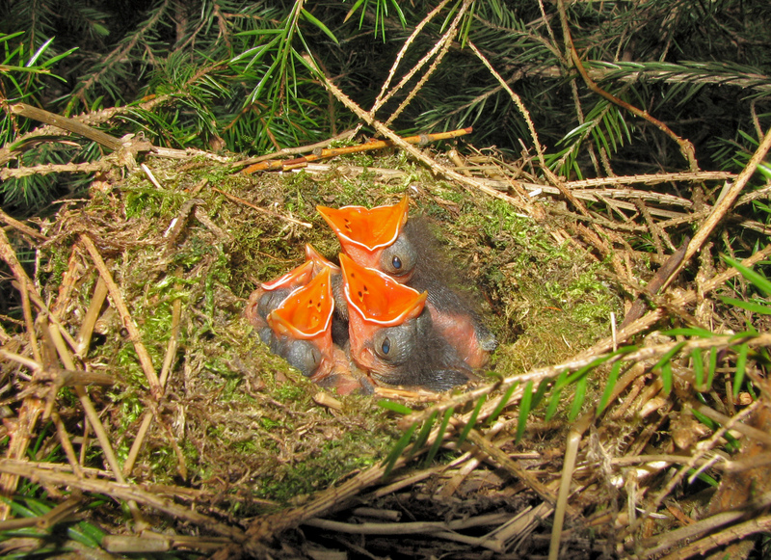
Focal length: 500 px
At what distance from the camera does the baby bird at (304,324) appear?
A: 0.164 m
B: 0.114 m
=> A: 0.164 m
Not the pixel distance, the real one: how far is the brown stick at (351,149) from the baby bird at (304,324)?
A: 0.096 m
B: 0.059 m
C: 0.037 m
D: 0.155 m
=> B: 0.059 m
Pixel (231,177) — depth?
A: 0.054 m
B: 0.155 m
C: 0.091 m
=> B: 0.155 m
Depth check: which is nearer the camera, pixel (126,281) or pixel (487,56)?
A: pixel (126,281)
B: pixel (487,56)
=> A: pixel (126,281)
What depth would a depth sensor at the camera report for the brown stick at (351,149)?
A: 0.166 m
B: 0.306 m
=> A: 0.166 m
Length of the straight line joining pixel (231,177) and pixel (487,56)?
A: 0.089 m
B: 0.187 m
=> A: 0.089 m
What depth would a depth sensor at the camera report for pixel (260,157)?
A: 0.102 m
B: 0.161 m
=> B: 0.161 m
